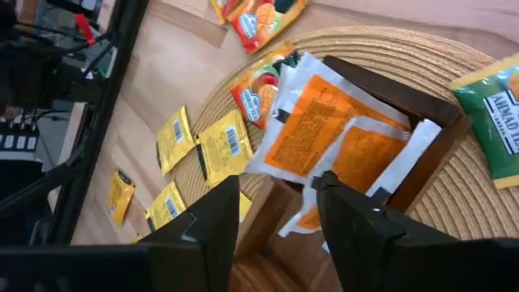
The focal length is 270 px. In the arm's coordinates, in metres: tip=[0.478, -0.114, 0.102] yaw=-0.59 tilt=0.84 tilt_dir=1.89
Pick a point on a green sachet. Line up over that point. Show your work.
Green sachet: at (485, 90)
Going straight down, the gripper lands at: (369, 183)
Gap right in the image ≈ 0.066 m
Gap up in the image ≈ 0.052 m
Image right, in the arm's axes = (cos(yaw), sin(yaw)) = (cos(-0.59), sin(-0.59)) = (0.831, -0.556)
Image up, in the arm's axes = (-sin(yaw), cos(yaw)) = (0.556, 0.831)
Move = gap right × image right + gap up × image up = 0.066 × (0.831, -0.556) + 0.052 × (0.556, 0.831) = (0.084, 0.007) m
Target = tip + move = (0.478, -0.114) + (0.084, 0.007) = (0.562, -0.107) m
Distance to move = √(0.084² + 0.007²) = 0.084 m
Lined up already (within 0.02 m)? 0.084 ≥ 0.02, so no
